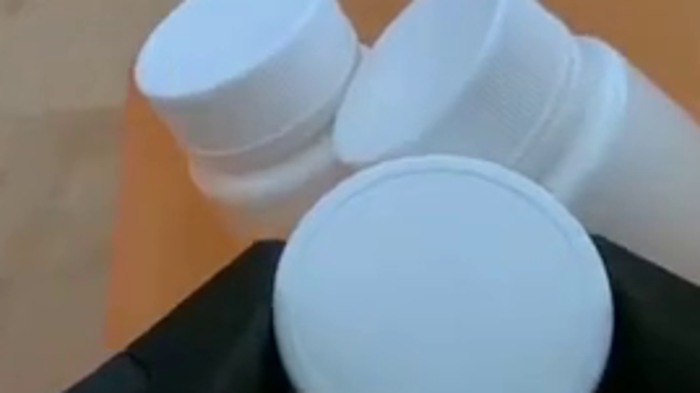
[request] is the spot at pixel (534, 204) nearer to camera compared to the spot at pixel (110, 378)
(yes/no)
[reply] No.
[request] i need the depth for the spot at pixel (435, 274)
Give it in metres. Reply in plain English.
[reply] 0.089 m from the camera.
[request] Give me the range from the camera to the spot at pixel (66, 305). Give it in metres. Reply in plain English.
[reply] Looks like 0.162 m.
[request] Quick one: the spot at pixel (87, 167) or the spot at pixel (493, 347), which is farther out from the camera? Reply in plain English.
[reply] It's the spot at pixel (87, 167).
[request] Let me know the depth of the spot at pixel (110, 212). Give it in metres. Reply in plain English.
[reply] Somewhere near 0.177 m.
